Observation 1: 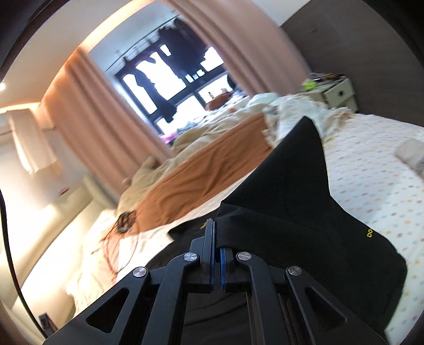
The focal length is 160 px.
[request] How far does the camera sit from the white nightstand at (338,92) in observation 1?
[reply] 83 cm
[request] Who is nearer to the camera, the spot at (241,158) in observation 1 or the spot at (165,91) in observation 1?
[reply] The spot at (241,158) in observation 1
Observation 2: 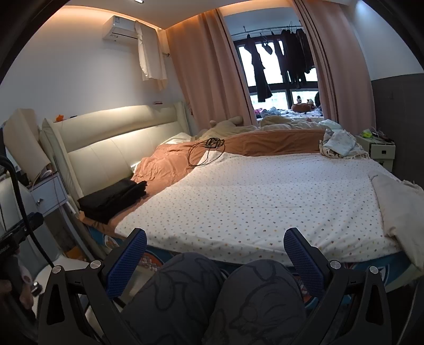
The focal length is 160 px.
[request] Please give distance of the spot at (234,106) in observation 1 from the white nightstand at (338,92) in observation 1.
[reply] 93 cm
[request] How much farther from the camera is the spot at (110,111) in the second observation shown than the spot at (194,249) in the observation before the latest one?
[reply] 123 cm
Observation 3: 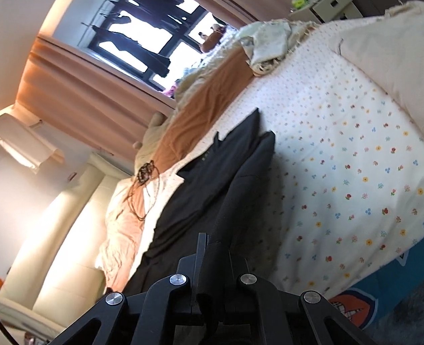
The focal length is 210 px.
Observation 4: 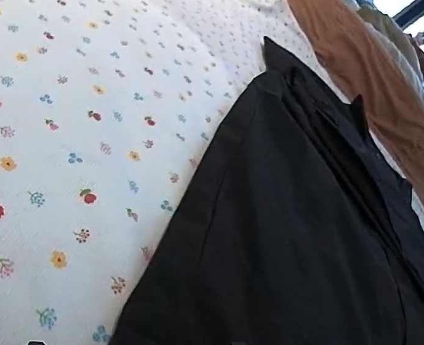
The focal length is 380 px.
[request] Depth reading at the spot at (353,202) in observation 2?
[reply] 36 cm
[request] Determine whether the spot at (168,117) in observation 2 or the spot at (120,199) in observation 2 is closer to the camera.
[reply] The spot at (120,199) in observation 2
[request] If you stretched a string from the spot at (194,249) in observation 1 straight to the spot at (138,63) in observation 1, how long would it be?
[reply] 219 cm
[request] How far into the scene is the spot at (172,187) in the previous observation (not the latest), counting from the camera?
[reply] 93 cm
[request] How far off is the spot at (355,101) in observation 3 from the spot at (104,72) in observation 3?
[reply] 184 cm
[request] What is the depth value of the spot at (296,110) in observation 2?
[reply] 202 cm
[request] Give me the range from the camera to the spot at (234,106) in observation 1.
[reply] 137 cm
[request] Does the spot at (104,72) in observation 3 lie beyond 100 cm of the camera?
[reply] Yep
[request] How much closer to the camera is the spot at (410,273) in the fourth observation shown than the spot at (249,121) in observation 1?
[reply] 24 cm
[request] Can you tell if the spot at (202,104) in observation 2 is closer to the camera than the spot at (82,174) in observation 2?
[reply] Nope
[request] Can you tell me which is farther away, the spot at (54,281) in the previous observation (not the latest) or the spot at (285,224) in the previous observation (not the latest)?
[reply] The spot at (54,281) in the previous observation (not the latest)
